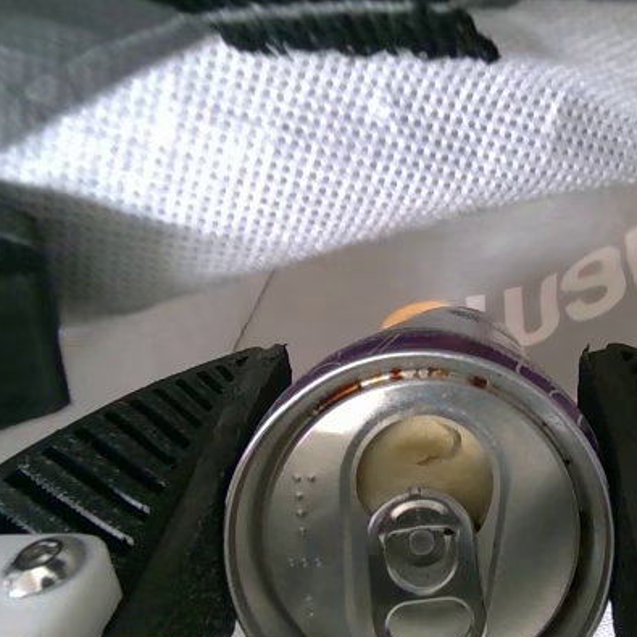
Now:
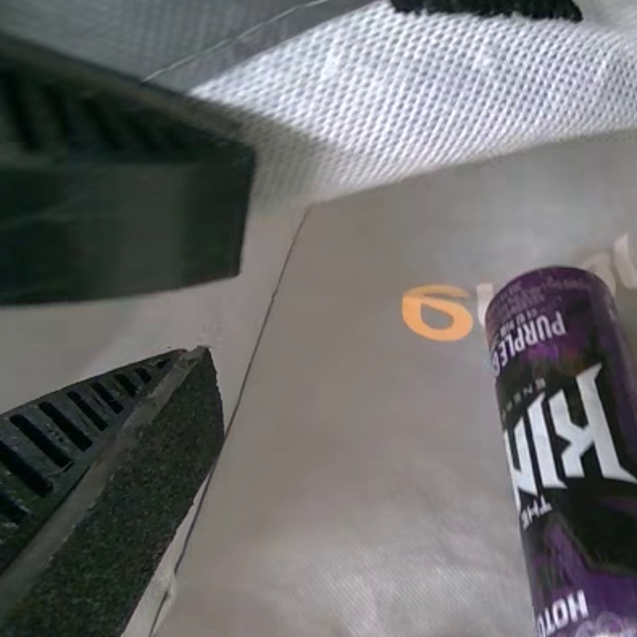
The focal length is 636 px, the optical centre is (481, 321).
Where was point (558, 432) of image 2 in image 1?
hidden
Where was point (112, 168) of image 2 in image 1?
out of view
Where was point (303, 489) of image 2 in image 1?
hidden
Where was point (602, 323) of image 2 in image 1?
hidden
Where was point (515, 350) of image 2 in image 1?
hidden
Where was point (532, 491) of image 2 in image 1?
hidden
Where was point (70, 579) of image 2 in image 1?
on the gripper
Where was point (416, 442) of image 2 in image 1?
hidden
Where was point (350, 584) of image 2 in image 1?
out of view
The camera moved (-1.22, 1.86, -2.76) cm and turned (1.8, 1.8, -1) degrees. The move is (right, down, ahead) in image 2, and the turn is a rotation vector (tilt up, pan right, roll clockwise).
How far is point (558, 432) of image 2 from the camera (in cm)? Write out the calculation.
In image 1: hidden, so can't triangulate
Estimated depth ≈ 21.2 cm
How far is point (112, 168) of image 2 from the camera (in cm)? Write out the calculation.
In image 1: out of view, so can't triangulate
Estimated depth ≈ 7.8 cm
